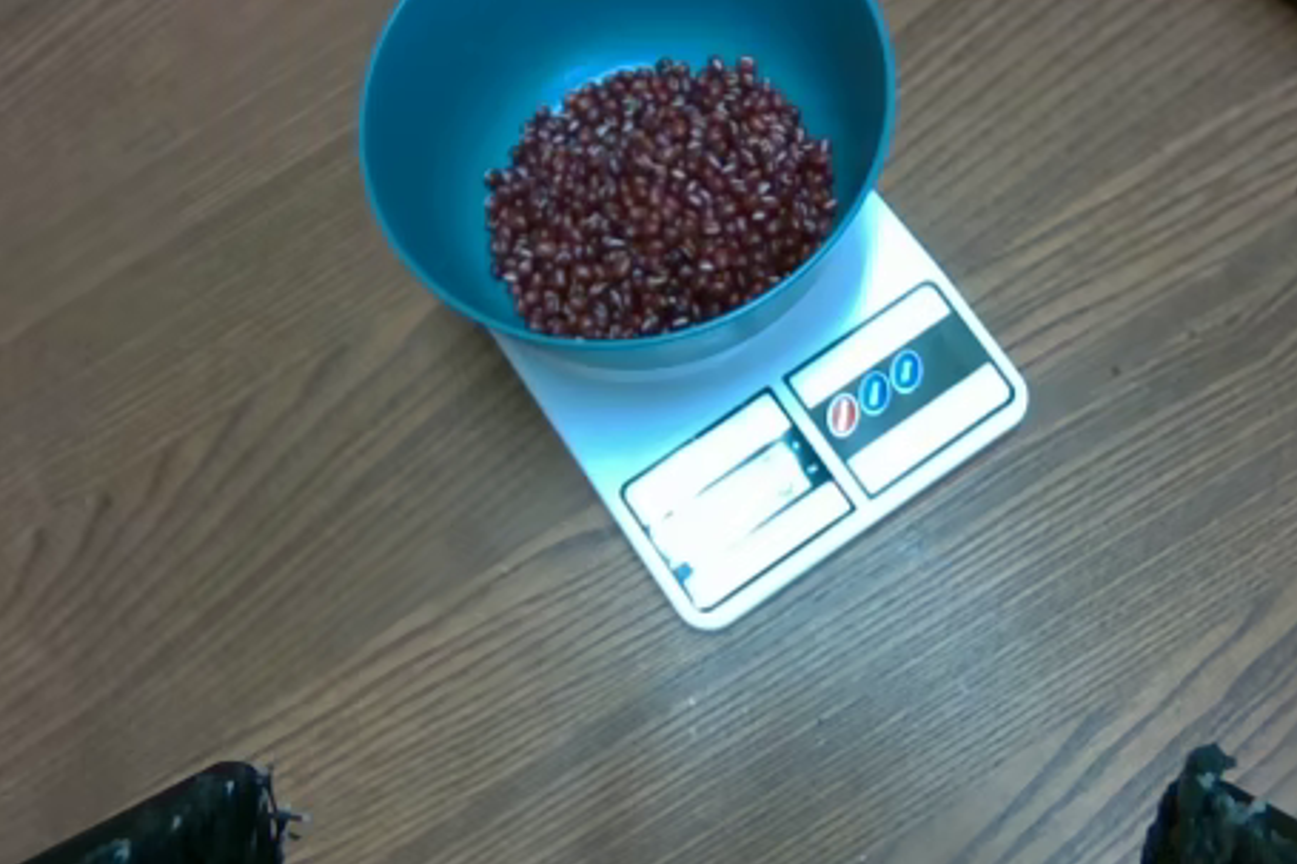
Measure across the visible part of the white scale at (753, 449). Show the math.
Real span: about 15.3 cm
Edge pixels: (597, 492), (937, 267)
Span in the image = sqrt((937 - 597)^2 + (492 - 267)^2) = 408 px
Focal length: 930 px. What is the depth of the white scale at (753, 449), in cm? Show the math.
Distance from the camera = focal length * real span / span in the image = 930 * 15.3 / 408 = 34.9 cm
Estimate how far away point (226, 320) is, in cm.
39.9
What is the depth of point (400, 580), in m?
0.362
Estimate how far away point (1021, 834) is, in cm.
32.0
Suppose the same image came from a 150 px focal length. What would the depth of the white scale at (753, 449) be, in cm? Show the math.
Distance from the camera = focal length * real span / span in the image = 150 * 15.3 / 408 = 5.6 cm
